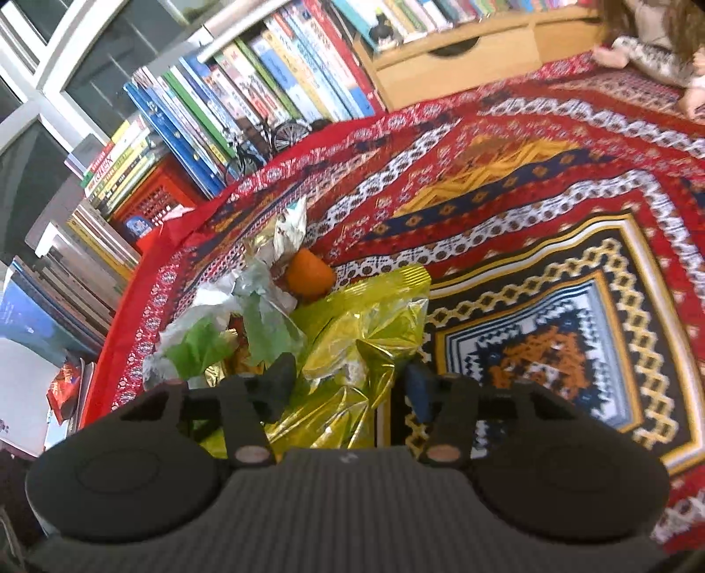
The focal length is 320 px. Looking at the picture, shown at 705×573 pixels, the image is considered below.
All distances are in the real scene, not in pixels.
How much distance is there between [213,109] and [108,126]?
540mm

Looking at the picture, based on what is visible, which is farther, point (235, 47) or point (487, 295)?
point (235, 47)

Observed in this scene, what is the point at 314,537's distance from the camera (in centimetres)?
3.7

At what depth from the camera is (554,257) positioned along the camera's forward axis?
20.1 cm

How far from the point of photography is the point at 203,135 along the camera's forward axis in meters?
0.480

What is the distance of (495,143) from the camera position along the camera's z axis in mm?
298

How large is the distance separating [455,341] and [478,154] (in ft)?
0.668

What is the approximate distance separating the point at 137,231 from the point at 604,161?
31.48 inches

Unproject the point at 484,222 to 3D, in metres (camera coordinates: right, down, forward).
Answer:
(0.110, -0.047, 0.249)

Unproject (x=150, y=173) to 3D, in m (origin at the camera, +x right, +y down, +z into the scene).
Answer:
(-0.351, -0.190, 0.482)

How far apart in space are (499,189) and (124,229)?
2.306 feet

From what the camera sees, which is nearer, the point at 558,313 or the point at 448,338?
the point at 558,313

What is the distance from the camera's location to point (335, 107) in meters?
0.480

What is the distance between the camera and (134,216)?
1.879ft

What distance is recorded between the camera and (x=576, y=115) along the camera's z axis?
0.256 meters

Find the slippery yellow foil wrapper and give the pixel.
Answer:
(352, 334)

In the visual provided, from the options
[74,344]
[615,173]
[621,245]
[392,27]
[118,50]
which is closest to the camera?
[621,245]

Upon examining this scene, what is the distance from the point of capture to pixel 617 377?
13.8 centimetres
